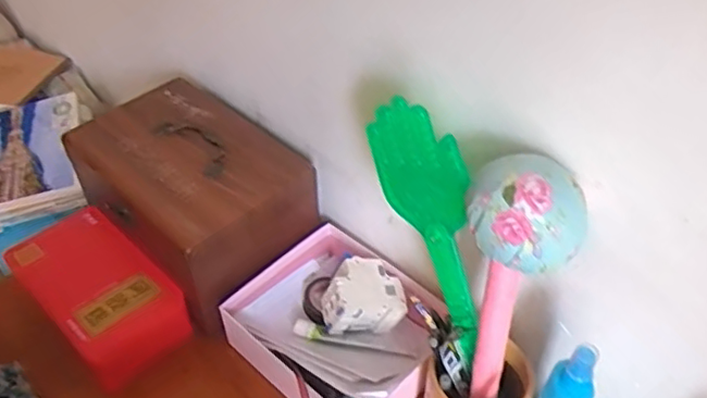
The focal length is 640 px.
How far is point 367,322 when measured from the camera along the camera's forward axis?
2.294 feet

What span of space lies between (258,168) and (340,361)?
22.4 cm

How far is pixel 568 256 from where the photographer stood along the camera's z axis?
0.449m

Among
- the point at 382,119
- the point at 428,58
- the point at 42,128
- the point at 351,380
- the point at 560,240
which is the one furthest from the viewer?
the point at 42,128

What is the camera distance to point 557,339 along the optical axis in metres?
0.586

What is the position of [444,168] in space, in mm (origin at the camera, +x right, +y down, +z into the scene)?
(70, -24, 496)

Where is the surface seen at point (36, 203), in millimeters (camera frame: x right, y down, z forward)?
(-454, 7, 921)

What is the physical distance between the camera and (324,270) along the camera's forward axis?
0.792 meters

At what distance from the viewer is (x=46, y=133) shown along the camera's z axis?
39.03 inches

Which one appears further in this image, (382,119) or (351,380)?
(351,380)

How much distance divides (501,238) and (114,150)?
0.472 metres

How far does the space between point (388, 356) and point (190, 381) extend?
0.706ft

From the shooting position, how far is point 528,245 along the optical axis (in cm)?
43.3

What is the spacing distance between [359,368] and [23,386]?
0.352m

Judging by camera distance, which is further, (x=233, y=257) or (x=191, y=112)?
(x=191, y=112)

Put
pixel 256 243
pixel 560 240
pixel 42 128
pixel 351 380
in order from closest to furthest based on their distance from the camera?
pixel 560 240 → pixel 351 380 → pixel 256 243 → pixel 42 128

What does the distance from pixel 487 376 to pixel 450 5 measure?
320 mm

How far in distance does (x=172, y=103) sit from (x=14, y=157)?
35.0 centimetres

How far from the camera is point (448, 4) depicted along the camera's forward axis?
532 millimetres

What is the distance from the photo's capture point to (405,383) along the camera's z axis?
613 millimetres

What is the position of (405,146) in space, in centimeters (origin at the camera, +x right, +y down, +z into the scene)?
(4.1, -4.1, 50.5)

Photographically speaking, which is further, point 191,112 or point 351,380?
point 191,112

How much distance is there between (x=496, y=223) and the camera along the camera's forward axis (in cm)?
43.9
